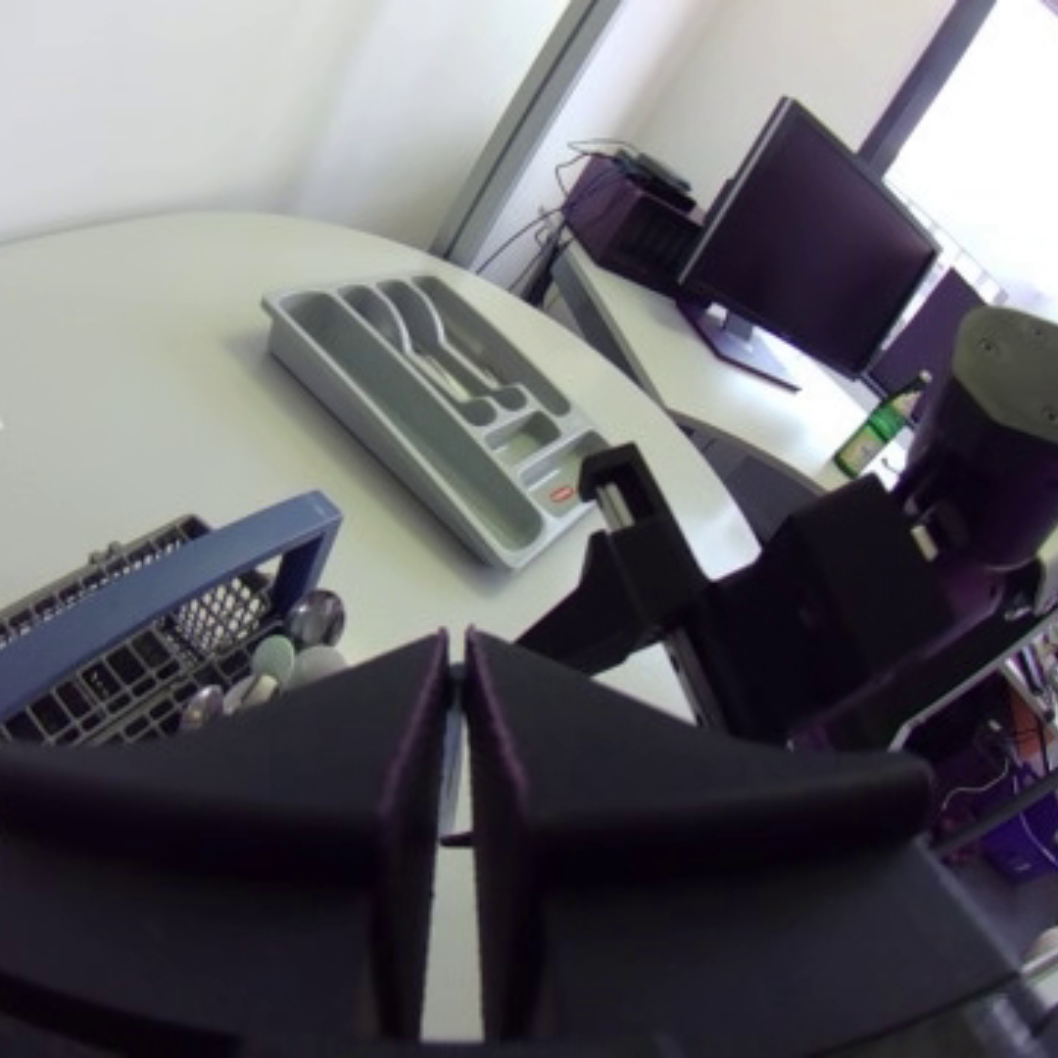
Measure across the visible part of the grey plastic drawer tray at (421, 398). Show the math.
Actual size ≈ 36.1 cm
Opposite edges: (331, 286), (568, 523)
Apparent size = √((568 − 331)² + (523 − 286)²) = 335 px
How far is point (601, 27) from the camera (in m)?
0.772
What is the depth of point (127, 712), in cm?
24.8
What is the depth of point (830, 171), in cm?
107.6
